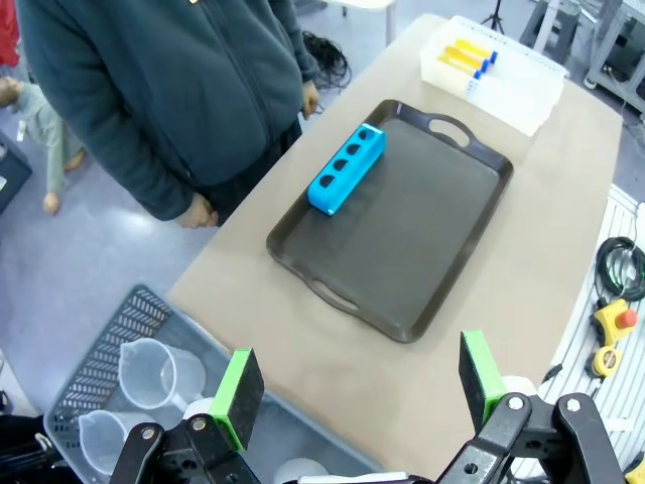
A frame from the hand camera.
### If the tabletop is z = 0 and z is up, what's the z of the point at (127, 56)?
29.2 cm

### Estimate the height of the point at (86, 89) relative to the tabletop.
29.1 cm

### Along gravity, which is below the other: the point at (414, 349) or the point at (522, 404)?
The point at (414, 349)

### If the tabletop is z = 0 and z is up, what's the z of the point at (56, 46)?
37.5 cm

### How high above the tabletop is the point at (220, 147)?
7.1 cm

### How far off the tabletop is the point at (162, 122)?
17.0 cm

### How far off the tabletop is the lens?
55.8 cm

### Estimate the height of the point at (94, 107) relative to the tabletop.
26.1 cm

